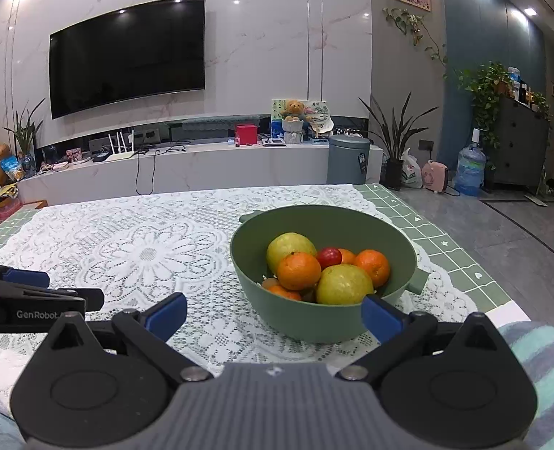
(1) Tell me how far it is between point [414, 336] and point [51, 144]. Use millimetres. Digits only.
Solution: 2496
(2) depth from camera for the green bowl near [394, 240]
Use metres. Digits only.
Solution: 0.308
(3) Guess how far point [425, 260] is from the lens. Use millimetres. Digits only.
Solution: 393
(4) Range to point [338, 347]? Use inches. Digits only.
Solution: 10.0
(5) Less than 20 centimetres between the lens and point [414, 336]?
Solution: yes
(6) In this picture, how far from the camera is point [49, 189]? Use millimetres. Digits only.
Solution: 1468
